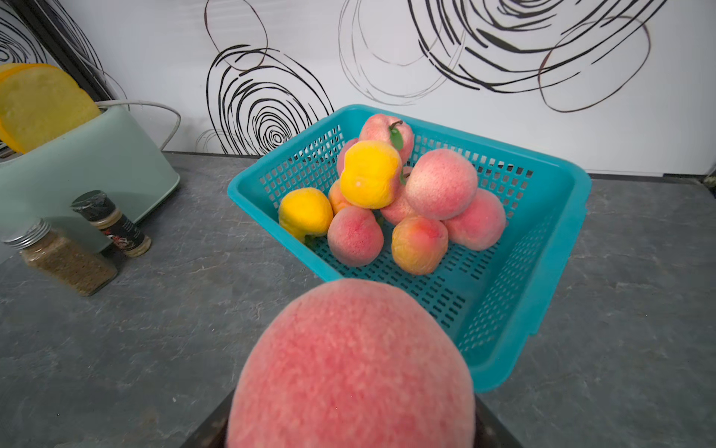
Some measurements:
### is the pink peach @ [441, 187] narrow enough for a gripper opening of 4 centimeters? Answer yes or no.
No.

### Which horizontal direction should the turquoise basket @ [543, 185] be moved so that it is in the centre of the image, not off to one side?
Left.

